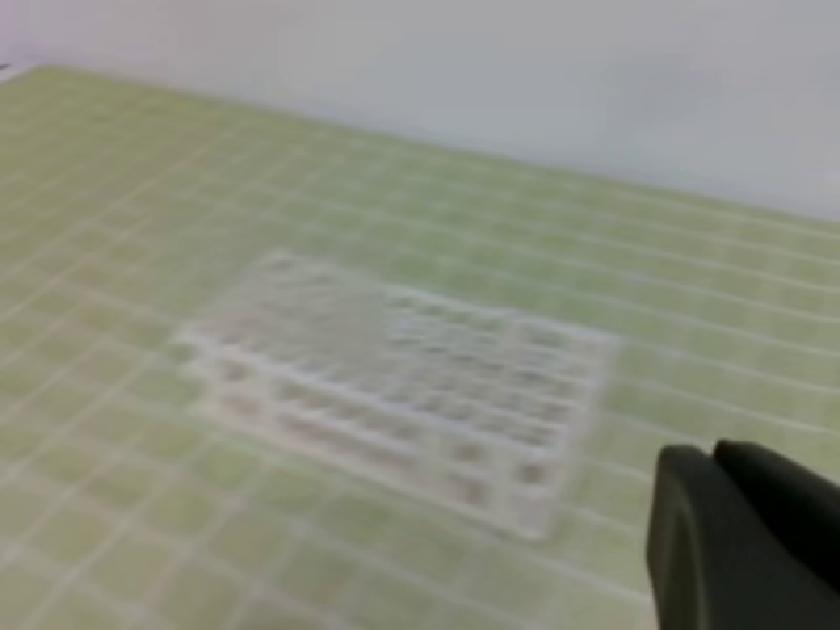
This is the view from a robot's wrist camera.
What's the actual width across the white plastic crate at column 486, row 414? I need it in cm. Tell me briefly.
Maybe 12.0 cm.
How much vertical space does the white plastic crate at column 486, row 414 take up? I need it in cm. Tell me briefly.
It stands 6.8 cm high.
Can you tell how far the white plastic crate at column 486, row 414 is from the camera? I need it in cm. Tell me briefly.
Close to 42.3 cm.
